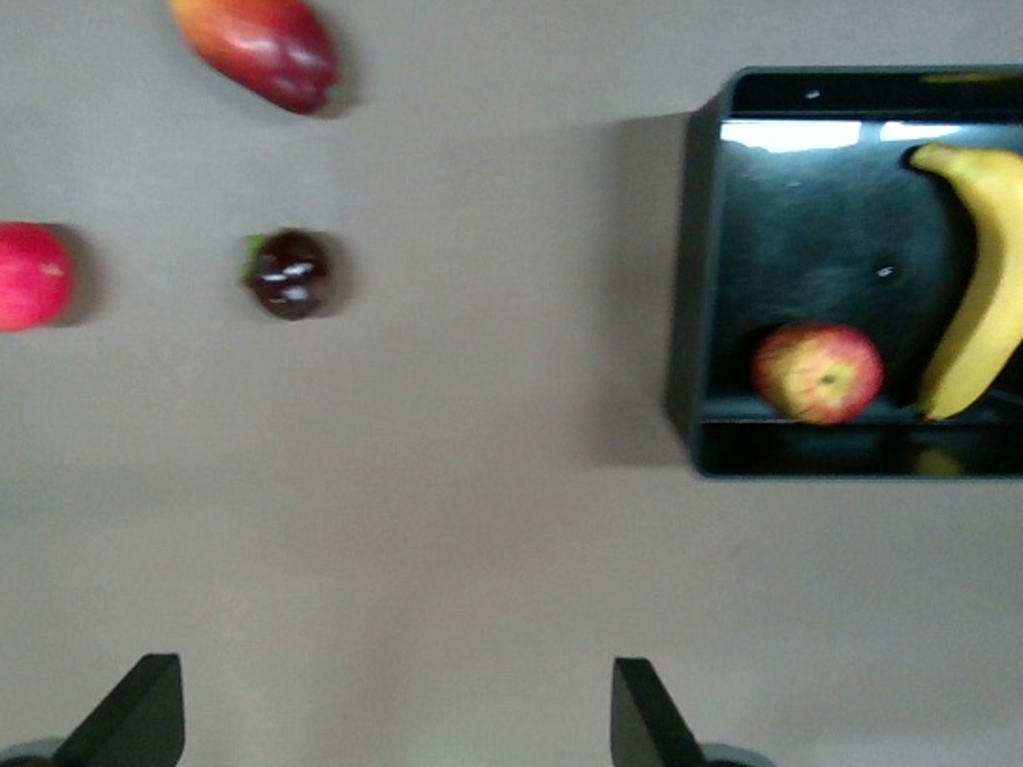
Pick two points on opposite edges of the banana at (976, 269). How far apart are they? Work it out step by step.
Physical span ≈ 16.6 cm
Endpoints: (973, 149), (981, 396)
Apparent span = √((981 − 973)² + (396 − 149)²) = 247 px
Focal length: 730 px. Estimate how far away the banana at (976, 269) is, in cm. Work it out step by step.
Depth = focal length × physical span / apparent span = 730 × 16.6 / 247 = 49.1 cm
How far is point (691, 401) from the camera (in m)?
0.461
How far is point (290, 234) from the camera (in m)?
0.493
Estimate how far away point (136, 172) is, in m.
0.516
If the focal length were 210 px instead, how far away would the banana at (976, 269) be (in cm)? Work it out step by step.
Depth = focal length × physical span / apparent span = 210 × 16.6 / 247 = 14.1 cm
